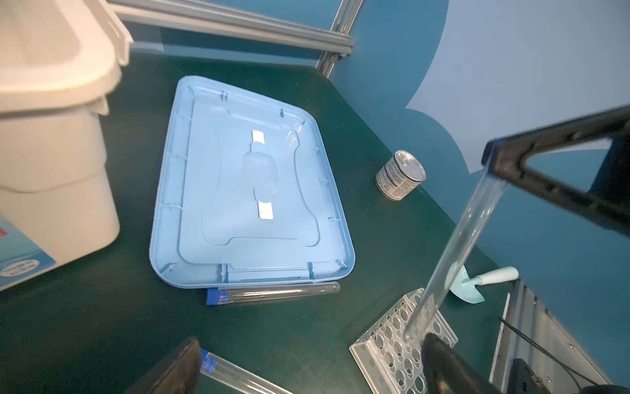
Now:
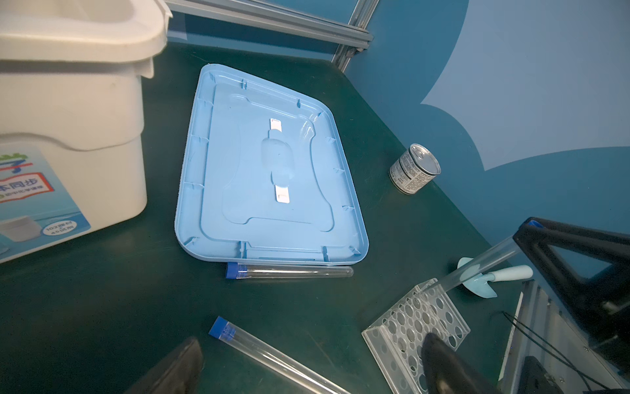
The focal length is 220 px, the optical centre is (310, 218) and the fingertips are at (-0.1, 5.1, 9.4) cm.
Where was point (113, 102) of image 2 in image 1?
[64, 143]
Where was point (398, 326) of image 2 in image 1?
[385, 340]
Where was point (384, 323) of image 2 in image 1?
[371, 337]
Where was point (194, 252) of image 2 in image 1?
[170, 280]
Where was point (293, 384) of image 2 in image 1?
out of view
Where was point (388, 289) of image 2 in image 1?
[376, 301]
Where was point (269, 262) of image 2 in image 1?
[252, 284]
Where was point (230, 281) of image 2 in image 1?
[211, 307]
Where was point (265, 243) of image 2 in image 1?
[248, 264]
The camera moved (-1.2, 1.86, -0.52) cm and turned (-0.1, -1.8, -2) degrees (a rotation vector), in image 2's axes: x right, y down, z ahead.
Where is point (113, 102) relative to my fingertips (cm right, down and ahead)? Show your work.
In image 1: (64, 143)
Lens distortion: small, but non-square pixels can throw off triangulation
Depth ≈ 12.0 cm
Right of the camera ≈ -10.7 cm
Down from the camera ≈ -5.9 cm
Offset = (right, down, depth) - fingertips = (-10.7, -5.9, 12.0) - (-0.1, 5.1, 9.4) = (-10.6, -11.0, 2.6) cm
If I closed now, would that point be between the fingertips? no
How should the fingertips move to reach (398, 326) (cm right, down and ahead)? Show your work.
In image 1: (385, 340)
Lens distortion: small, but non-square pixels can throw off triangulation
Depth ≈ 25.4 cm
Right of the camera ≈ 10.1 cm
Down from the camera ≈ 11.5 cm
Offset = (right, down, depth) - fingertips = (10.1, 11.5, 25.4) - (-0.1, 5.1, 9.4) = (10.2, 6.4, 16.0) cm
If I closed now, would that point be between the fingertips? no
